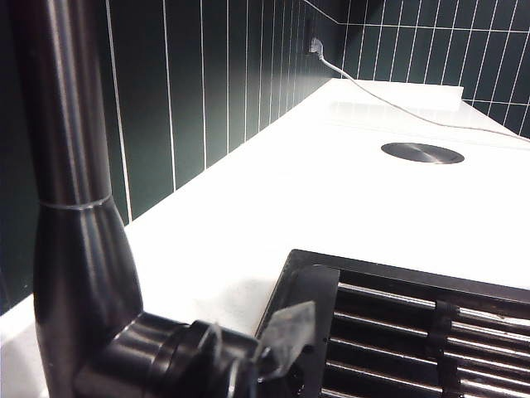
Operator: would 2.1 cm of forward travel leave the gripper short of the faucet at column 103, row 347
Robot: yes
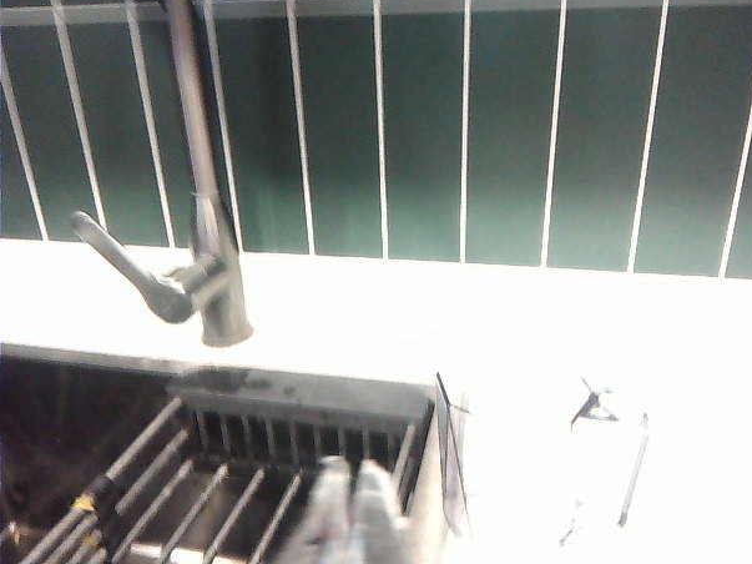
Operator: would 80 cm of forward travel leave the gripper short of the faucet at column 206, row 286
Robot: no
